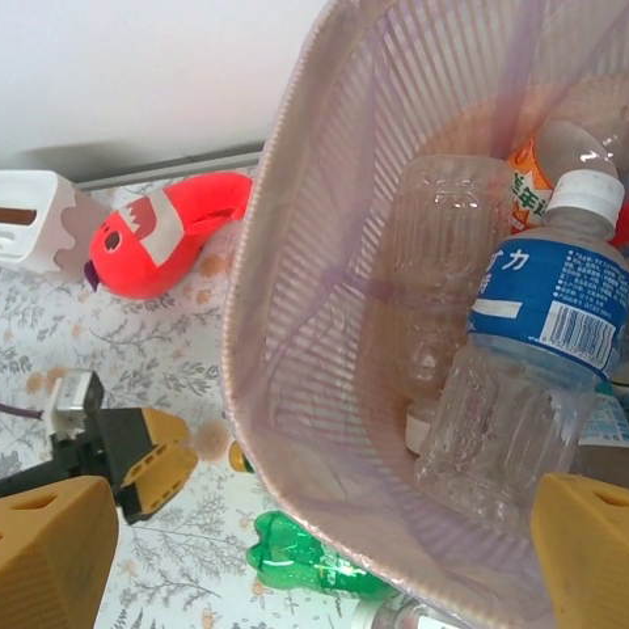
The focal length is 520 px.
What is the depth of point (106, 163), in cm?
78.3
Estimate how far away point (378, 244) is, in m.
0.284
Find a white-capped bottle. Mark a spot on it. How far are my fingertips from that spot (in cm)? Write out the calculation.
Where the fingertips would meet: pixel (324, 501), depth ≈ 9.4 cm
White-capped bottle: pixel (539, 315), depth ≈ 20.7 cm
Ahead = object depth − fingertip depth = 20.7 − 9.4 = 11.3 cm
Right of the fingertips ≈ 8.7 cm
Down from the fingertips ≈ -3.3 cm
Total distance = √(ahead² + right² + down²) = √(11.3² + 8.7² + (-3.3)²) = 14.6 cm
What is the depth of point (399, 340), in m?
0.280
